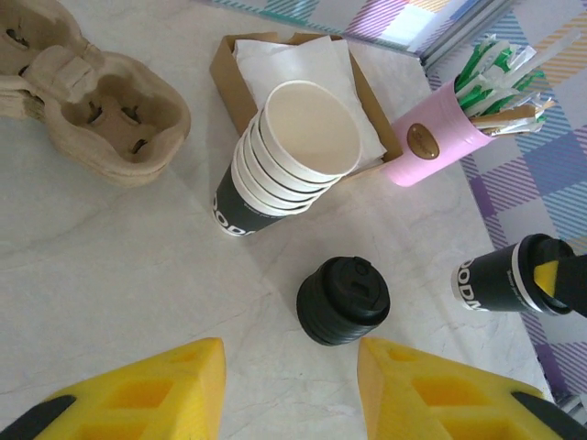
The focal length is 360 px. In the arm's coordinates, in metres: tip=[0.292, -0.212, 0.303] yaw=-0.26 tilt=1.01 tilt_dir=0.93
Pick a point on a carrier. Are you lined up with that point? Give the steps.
Carrier: pixel (100, 110)
Going straight down, the gripper lands at: (127, 383)
Gap right in the image ≈ -0.074 m
Gap up in the image ≈ 0.237 m
Image right, in the arm's axes = (cos(yaw), sin(yaw)) = (cos(-0.26), sin(-0.26)) = (0.966, -0.257)
Image up, in the arm's axes = (-sin(yaw), cos(yaw)) = (0.257, 0.966)
Move = gap right * image right + gap up * image up = -0.074 * (0.966, -0.257) + 0.237 * (0.257, 0.966) = (-0.011, 0.248) m
Goal = tip + move = (0.292, -0.212) + (-0.011, 0.248) = (0.281, 0.036) m
Length of the move = sqrt((-0.011)^2 + 0.248^2) = 0.248 m
Lined up (within 0.02 m)? 0.248 >= 0.02, so no
